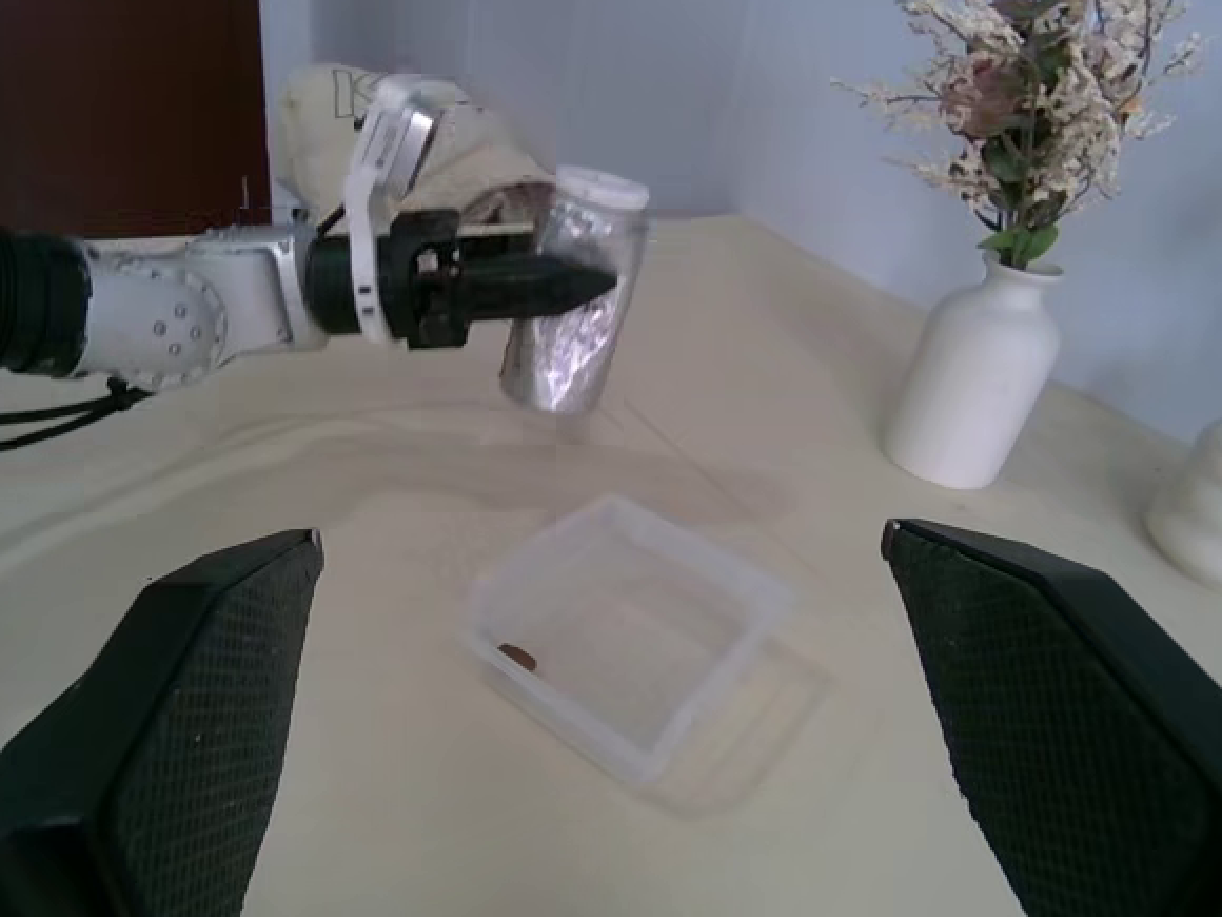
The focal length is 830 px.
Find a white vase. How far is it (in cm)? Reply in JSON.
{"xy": [984, 361], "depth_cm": 51.0}
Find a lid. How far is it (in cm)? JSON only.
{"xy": [601, 188], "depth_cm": 37.1}
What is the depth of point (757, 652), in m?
0.392
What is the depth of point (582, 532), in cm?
44.3
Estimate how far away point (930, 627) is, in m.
0.094
